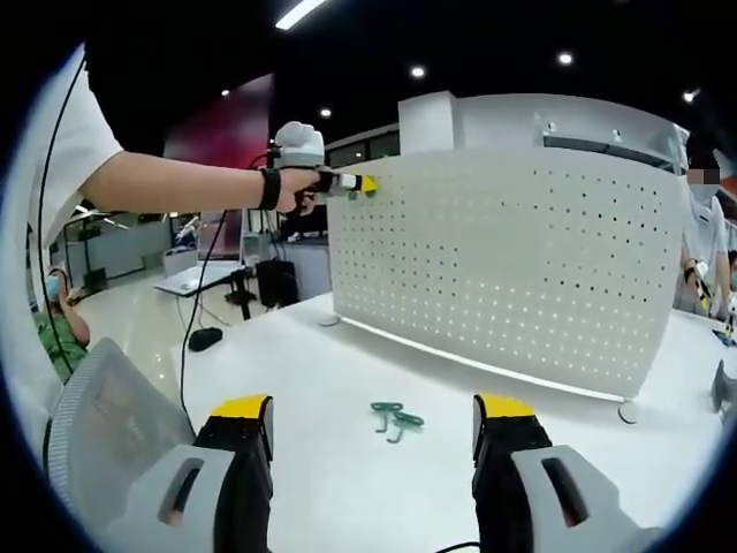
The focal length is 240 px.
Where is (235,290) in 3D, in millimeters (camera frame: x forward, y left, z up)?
(3133, 1984, -87)

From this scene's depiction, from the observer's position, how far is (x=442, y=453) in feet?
0.756

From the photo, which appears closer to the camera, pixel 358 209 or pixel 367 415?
pixel 367 415

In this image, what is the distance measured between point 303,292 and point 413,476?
105.12 inches

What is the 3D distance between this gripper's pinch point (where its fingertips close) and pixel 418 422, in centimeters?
19.6

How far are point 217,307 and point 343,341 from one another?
3022 millimetres

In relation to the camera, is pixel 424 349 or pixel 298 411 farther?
pixel 424 349

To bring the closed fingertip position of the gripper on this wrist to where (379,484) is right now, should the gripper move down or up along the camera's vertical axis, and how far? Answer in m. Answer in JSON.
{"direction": "down", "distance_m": 0.158}

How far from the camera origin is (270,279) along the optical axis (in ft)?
8.477

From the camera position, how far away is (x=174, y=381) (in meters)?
1.267

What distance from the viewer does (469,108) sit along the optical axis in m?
2.189

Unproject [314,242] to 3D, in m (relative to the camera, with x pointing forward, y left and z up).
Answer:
(2.675, 0.651, 0.480)

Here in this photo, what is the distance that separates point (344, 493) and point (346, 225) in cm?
49.5

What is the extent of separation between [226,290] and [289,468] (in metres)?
3.947

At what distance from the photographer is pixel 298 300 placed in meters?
2.779

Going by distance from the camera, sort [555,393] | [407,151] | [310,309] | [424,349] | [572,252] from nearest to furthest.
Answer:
[572,252] → [555,393] → [424,349] → [310,309] → [407,151]

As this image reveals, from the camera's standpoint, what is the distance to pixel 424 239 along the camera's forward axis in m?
0.412

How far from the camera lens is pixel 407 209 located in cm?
41.9

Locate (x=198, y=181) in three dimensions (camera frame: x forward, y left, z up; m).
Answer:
(0.244, 0.234, 0.139)

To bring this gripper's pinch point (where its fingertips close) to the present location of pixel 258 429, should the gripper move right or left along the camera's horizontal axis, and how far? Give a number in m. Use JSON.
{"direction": "left", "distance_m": 0.056}

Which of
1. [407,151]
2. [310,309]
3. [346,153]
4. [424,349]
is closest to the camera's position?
[424,349]

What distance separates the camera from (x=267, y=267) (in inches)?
100.47

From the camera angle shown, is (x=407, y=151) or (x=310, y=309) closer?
(x=310, y=309)

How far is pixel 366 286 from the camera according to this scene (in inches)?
20.94

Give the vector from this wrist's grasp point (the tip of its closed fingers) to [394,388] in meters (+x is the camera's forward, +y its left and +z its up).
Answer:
(0.232, -0.023, -0.109)

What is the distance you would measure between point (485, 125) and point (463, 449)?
3.043 metres

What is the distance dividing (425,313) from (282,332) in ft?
1.115
